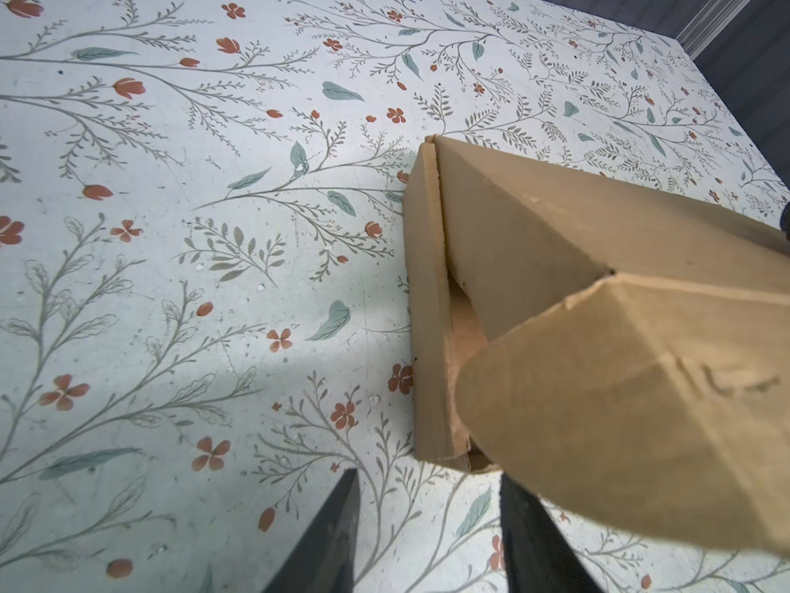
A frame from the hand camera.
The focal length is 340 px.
<question>Which way must you shift to be aligned with the cardboard seen at <683, 386>: left or right?
A: left
B: right</question>
<answer>B</answer>
